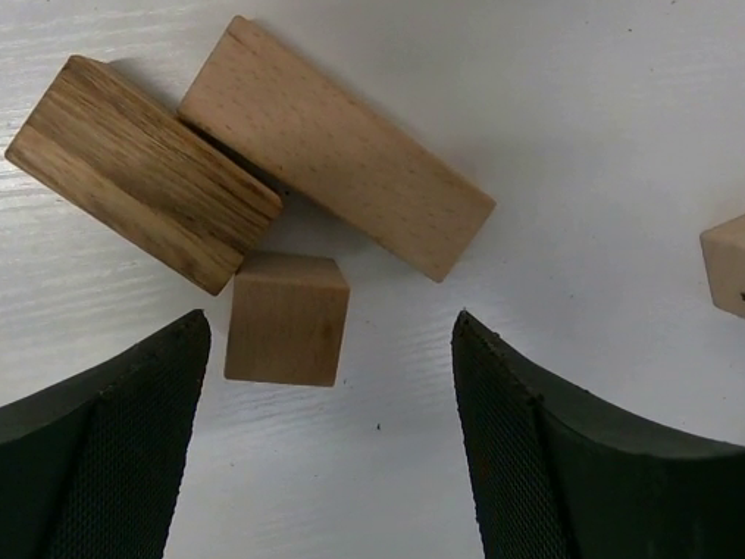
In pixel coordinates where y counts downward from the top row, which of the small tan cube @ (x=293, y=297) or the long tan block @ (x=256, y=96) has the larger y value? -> the small tan cube
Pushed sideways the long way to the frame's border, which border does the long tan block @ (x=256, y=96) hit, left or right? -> right
